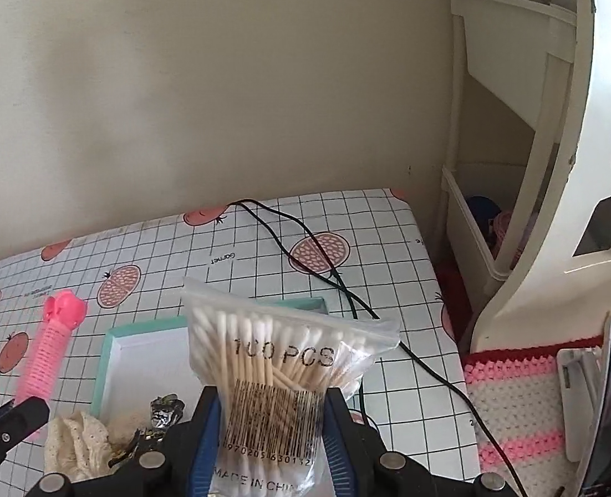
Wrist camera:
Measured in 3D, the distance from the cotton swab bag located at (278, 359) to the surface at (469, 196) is 47.2 centimeters.
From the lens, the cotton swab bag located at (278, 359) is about 12.0 centimeters away.
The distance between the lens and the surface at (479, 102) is 39.2 centimeters.
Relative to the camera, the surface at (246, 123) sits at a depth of 45.4 centimeters.
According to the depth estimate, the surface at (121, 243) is 45.5 centimeters from the camera.
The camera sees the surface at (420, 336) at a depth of 30.6 centimeters.
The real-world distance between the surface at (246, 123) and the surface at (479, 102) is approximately 32.2 centimeters.
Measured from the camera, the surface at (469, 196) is 48.7 centimeters away.
